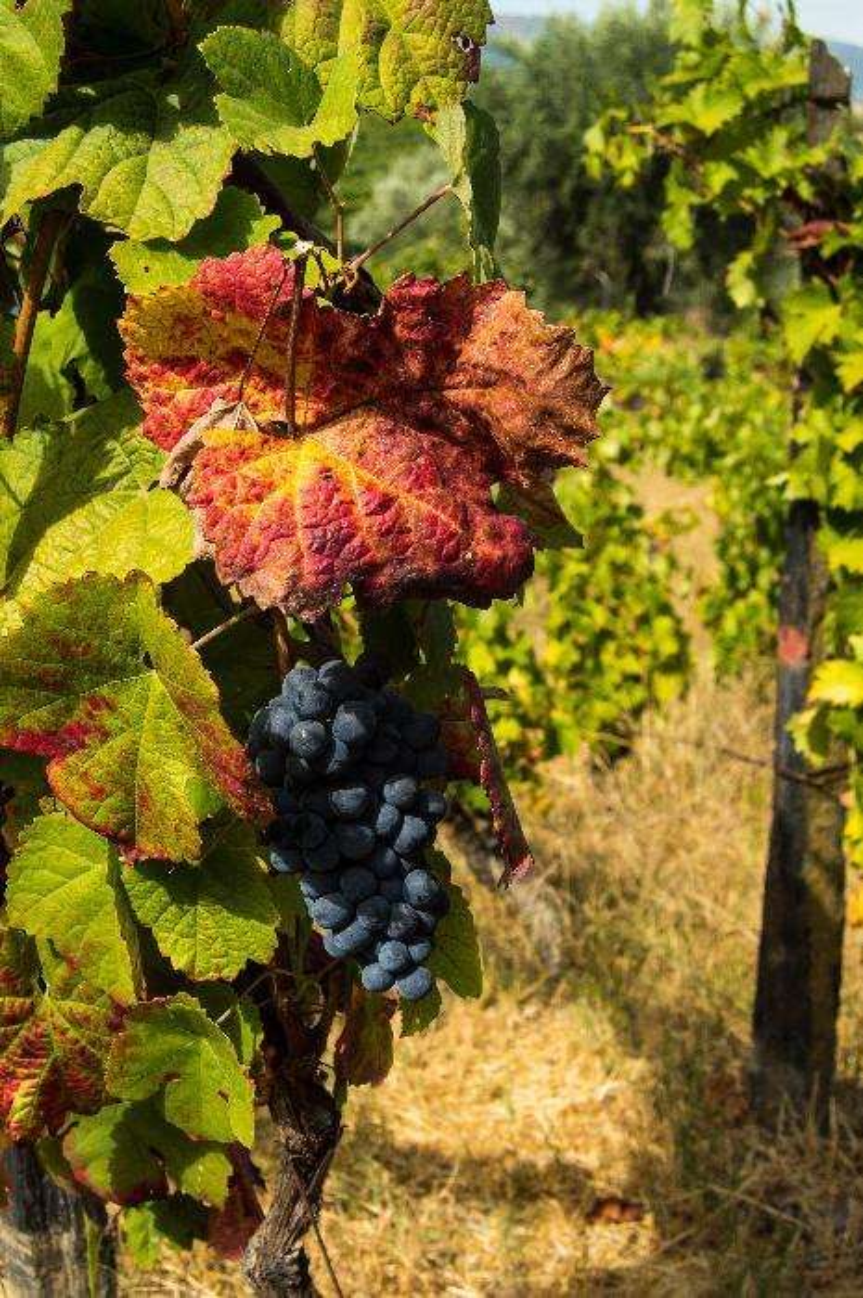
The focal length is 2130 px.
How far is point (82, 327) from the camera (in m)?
1.13
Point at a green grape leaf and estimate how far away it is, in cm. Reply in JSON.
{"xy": [474, 175], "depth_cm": 98.7}
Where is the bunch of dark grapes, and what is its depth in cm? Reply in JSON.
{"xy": [357, 814], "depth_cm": 93.7}
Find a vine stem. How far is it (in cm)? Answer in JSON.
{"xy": [294, 343], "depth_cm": 88.5}
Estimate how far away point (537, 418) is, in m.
0.91
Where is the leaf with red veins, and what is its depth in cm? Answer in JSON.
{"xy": [360, 431], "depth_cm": 90.4}
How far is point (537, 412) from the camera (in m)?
0.90
